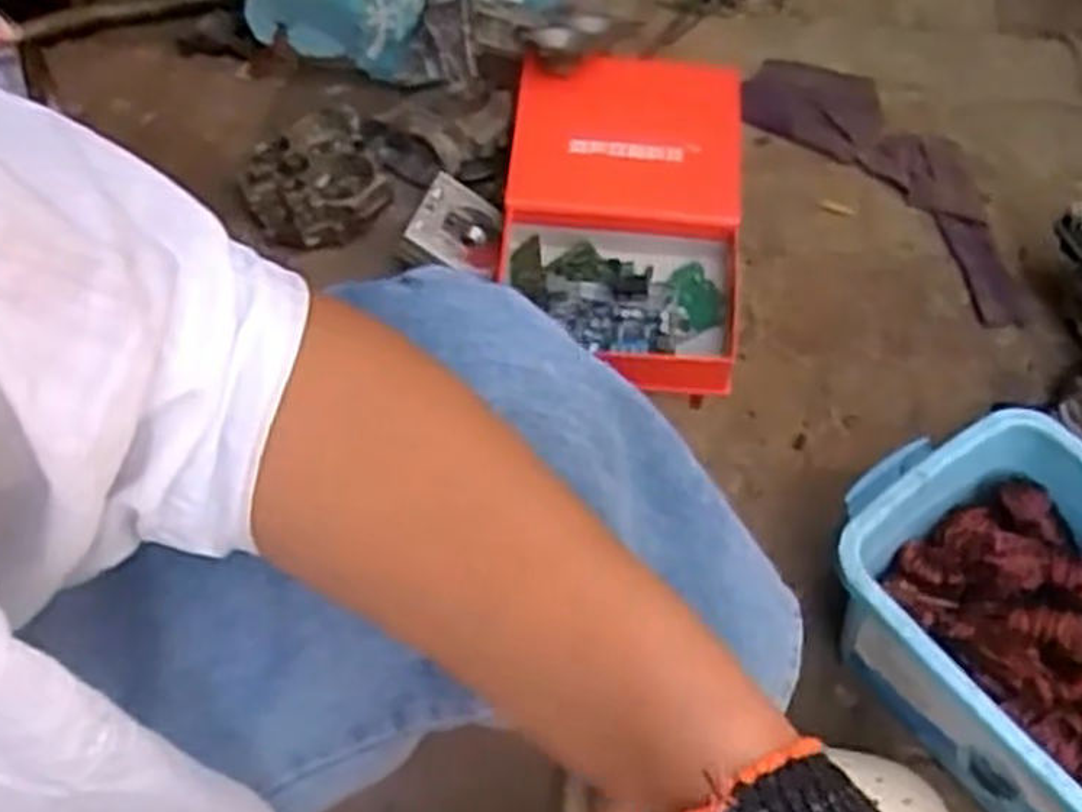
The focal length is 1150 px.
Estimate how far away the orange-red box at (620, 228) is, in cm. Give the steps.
Edge pixels: (649, 57), (649, 393)
Real size ≈ 31.2 cm
Size in pixels = 393 − 57 = 336 px
Distance from the camera = focal length × real size ÷ size in pixels = 1150 × 31.2 ÷ 336 = 106.8 cm
